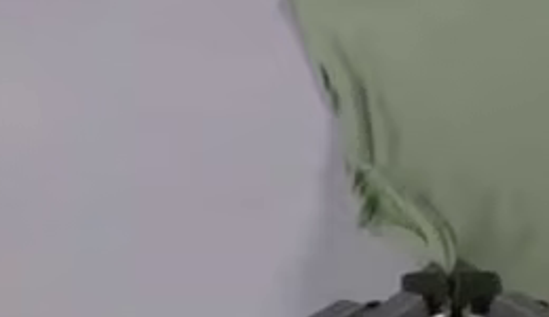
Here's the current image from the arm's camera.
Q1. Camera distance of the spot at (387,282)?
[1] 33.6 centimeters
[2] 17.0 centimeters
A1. 1

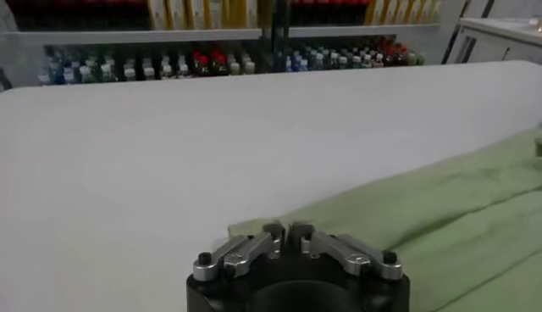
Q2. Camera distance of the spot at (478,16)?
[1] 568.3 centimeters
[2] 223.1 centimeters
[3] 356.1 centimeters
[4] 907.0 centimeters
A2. 2

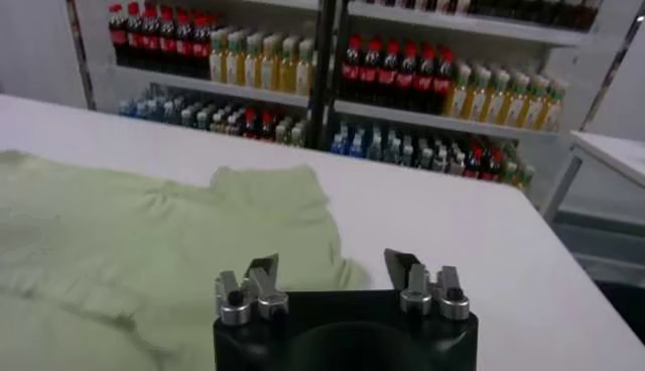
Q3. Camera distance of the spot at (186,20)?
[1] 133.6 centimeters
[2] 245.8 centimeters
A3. 1

